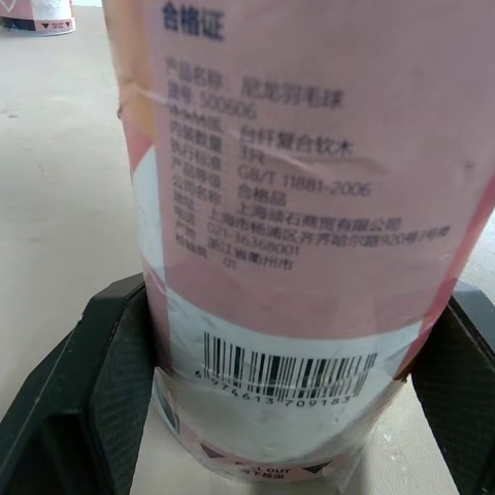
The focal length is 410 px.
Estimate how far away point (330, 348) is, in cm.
6.0
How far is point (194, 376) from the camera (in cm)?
7.2
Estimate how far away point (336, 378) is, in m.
0.064
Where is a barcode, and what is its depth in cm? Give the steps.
Pixel: (278, 376)
Opposite edges: (204, 362), (365, 381)
Size in the image = √((365 − 204)² + (381 − 362)²) = 162 px
True size ≈ 2.6 cm
Depth = focal length × true size / size in the image = 410 × 2.6 / 162 = 6.6 cm
